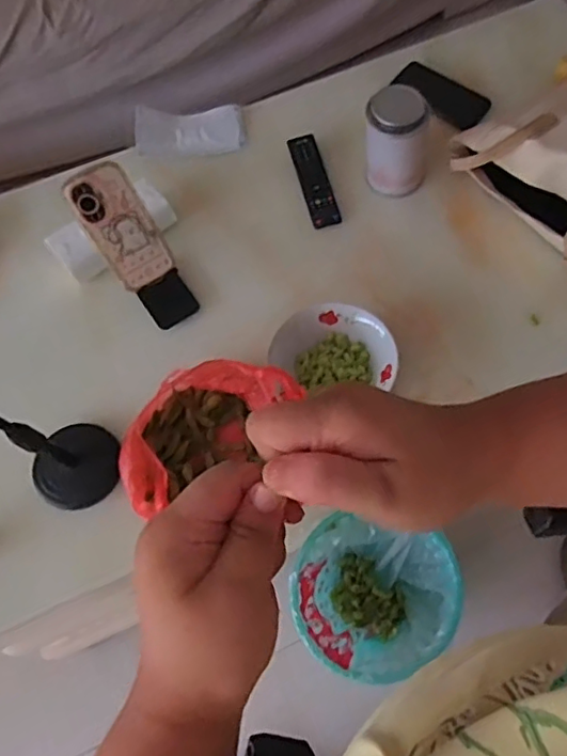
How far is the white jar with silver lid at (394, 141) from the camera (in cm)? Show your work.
Edges: (398, 83), (389, 196)
True span across the view ≈ 16.5 cm
Span in pixels = √((398 − 389)² + (196 − 83)²) = 113 px
Focal length ≈ 610 px
Distance from the camera = focal length × true span ÷ span in pixels = 610 × 16.5 ÷ 113 = 89.1 cm
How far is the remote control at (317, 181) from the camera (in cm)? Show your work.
Edges: (299, 136), (329, 227)
True span across the view ≈ 14.9 cm
Span in pixels = √((329 − 299)² + (227 − 136)²) = 96 px
Distance from the camera = focal length × true span ÷ span in pixels = 610 × 14.9 ÷ 96 = 94.7 cm
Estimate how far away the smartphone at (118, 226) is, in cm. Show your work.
Edges: (119, 164), (119, 278)
True span across the view ≈ 15.0 cm
Span in pixels = 278 − 164 = 114 px
Distance from the camera = focal length × true span ÷ span in pixels = 610 × 15.0 ÷ 114 = 80.3 cm
